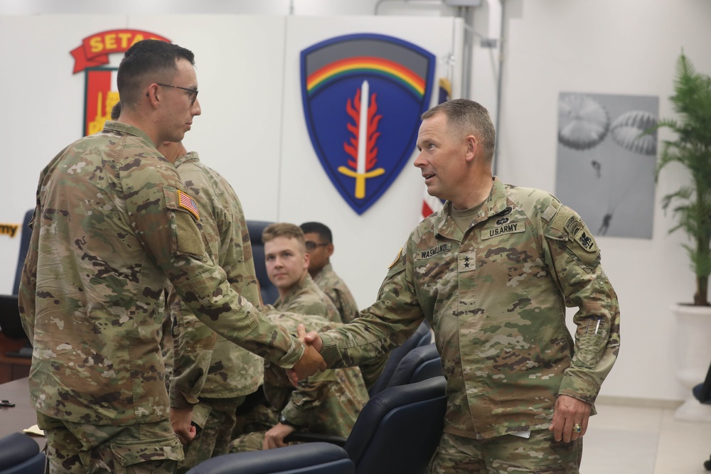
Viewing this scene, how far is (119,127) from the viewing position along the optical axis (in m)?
1.86

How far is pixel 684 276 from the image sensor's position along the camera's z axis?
6.38 meters

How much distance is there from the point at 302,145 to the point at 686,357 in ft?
10.8

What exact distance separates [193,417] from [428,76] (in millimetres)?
3676

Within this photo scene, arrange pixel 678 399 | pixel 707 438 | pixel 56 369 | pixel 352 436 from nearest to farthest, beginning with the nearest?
pixel 56 369, pixel 352 436, pixel 707 438, pixel 678 399

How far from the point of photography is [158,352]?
5.97ft

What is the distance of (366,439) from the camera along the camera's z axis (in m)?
2.05

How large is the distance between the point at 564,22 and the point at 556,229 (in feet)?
16.0

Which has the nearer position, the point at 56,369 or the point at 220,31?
the point at 56,369

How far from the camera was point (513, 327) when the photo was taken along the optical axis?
212 centimetres

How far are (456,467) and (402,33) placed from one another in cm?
394

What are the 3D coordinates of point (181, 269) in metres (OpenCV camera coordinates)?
(-0.39, 0.07, 1.80)

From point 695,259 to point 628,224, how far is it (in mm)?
636

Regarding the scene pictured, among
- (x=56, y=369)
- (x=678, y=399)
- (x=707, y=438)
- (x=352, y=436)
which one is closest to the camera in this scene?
(x=56, y=369)

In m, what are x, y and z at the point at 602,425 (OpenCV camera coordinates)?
(1.75, 1.33, 5.69)

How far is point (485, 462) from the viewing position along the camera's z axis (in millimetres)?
2121

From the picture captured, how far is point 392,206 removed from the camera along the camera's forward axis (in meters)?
5.56

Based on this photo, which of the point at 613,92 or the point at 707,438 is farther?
the point at 613,92

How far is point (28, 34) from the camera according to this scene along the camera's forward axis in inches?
236

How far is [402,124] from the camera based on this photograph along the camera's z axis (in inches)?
218

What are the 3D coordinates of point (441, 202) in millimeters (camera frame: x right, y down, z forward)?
(599, -237, 5566)

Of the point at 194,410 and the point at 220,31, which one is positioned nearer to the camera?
the point at 194,410

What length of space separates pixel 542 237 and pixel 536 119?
15.2 ft
